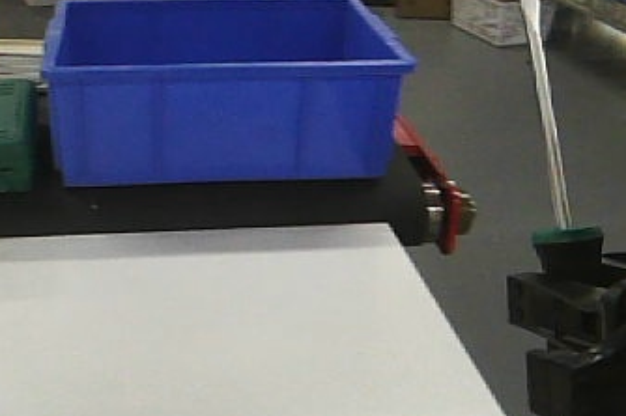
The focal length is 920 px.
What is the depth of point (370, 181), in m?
1.217
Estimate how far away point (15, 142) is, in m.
1.194
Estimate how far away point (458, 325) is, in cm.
101.2
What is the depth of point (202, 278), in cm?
110.3
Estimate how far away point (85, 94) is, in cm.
115.7
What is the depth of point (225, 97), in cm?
117.9
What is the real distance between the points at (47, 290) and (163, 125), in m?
0.260
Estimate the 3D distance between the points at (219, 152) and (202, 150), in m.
0.022
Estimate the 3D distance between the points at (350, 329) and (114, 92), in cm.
41.2
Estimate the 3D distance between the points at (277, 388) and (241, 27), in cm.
72.1
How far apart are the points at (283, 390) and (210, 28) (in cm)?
71.7
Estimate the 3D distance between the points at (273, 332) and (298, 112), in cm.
32.1
